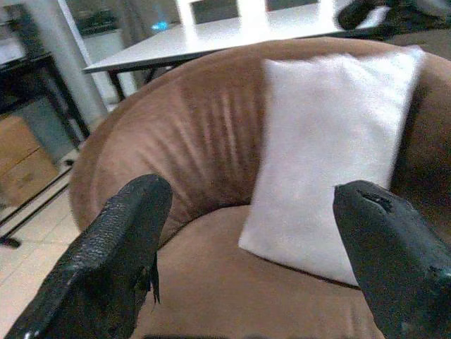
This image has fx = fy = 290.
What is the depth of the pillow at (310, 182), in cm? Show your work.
Physical size ~ 40.2 cm
Opposite edges: (288, 266), (345, 55)
Apparent size = sqrt((345 - 288)**2 + (266 - 55)**2) = 219 px
Distance = focal length * physical size / apparent size = 290 * 40.2 / 219 = 53.2 cm
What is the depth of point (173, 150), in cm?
68.9
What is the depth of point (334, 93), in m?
0.507
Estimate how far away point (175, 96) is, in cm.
69.8
